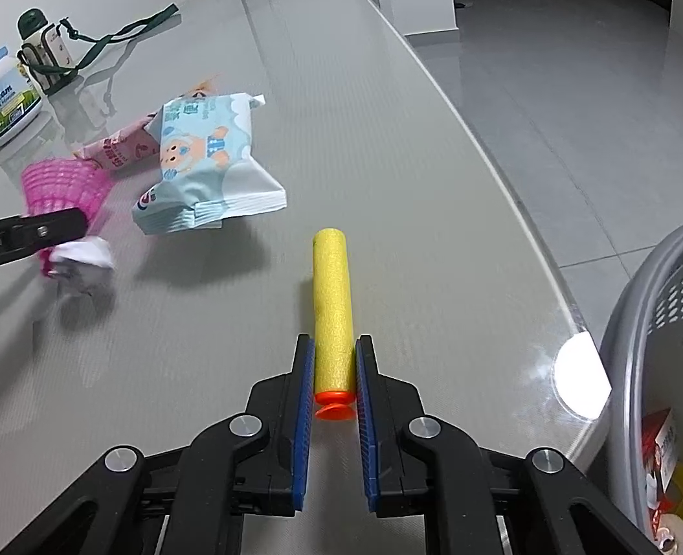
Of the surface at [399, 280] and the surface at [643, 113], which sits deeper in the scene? The surface at [643, 113].
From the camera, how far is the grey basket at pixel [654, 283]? 0.145 m.
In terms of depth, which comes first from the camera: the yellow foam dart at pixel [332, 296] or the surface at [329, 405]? The surface at [329, 405].
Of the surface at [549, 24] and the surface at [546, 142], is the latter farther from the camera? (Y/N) N.
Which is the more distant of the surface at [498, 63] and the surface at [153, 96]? The surface at [498, 63].
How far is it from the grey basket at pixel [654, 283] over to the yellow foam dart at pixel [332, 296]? 0.151 m.
